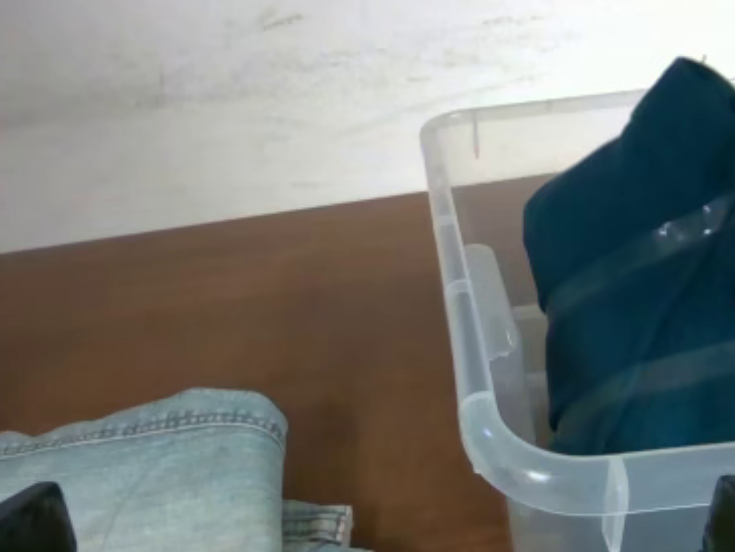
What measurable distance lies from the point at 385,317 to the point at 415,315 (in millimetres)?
21

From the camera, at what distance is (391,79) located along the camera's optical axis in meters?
0.572

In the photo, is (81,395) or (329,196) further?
(329,196)

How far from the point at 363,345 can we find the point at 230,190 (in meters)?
0.259

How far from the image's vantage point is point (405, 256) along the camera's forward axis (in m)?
0.518

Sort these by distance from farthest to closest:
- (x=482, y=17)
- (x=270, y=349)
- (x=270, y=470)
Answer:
1. (x=482, y=17)
2. (x=270, y=349)
3. (x=270, y=470)

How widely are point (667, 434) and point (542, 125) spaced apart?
178 millimetres

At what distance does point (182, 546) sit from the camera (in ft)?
0.843

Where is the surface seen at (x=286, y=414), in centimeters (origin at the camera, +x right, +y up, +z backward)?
(-4.6, -8.0, -37.8)

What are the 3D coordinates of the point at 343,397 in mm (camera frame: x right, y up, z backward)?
(-14, -71, -383)

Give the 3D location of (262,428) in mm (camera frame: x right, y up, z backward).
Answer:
(-46, -68, -292)

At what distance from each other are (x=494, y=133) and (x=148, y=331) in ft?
0.935

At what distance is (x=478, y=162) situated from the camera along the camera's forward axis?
0.352m

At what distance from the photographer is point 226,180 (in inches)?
24.00

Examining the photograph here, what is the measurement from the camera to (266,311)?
0.478 metres

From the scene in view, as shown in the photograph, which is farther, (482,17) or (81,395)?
(482,17)

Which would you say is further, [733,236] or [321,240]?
[321,240]

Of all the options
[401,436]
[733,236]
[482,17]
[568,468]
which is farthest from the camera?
[482,17]

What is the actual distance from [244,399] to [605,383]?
0.158 meters

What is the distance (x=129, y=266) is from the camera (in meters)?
0.573

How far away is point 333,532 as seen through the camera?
0.909 ft

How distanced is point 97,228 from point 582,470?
1.865ft

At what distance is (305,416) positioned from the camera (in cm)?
37.4
